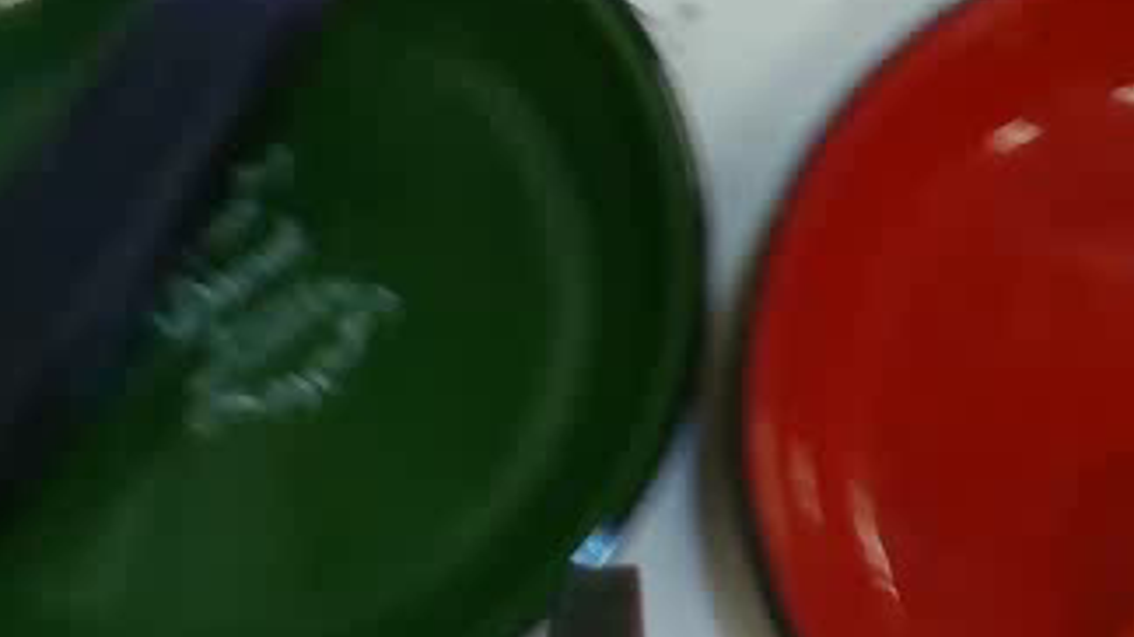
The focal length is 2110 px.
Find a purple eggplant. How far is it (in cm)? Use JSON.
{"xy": [26, 306], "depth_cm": 43.1}
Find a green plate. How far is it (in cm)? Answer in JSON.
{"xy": [407, 379], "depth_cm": 47.3}
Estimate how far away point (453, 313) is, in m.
0.479
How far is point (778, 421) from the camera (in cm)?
44.1
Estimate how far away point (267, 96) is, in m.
0.462
